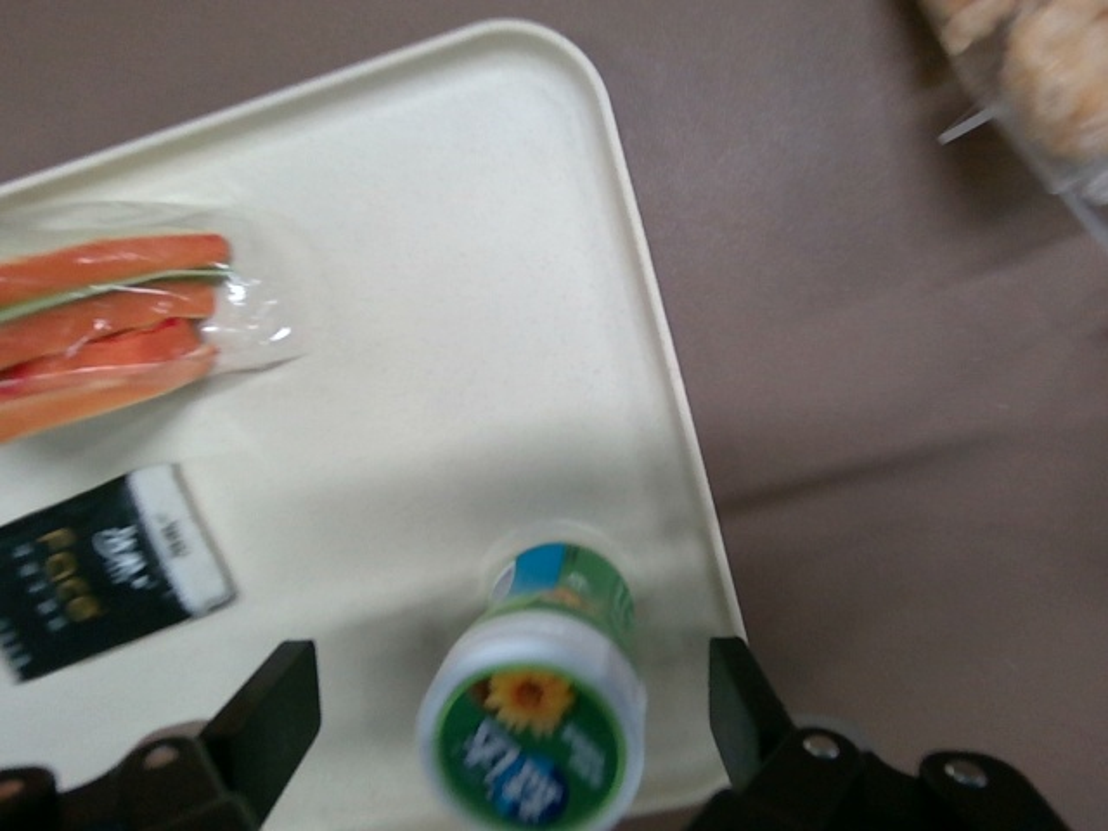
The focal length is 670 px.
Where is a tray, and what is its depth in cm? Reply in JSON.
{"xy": [482, 405], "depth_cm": 23.0}
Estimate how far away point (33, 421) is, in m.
0.18
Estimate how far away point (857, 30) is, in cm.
20.6
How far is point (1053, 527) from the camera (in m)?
0.22
